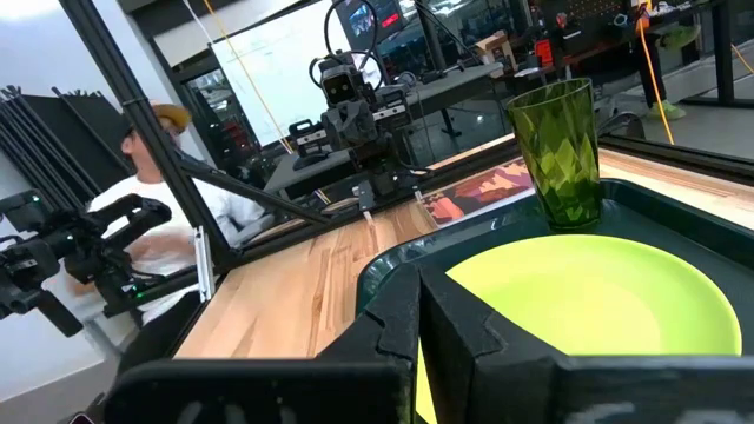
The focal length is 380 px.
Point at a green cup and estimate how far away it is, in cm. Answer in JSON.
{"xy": [550, 112], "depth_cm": 38.6}
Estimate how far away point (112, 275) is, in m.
0.767
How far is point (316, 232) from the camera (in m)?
0.759
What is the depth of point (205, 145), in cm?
328.1
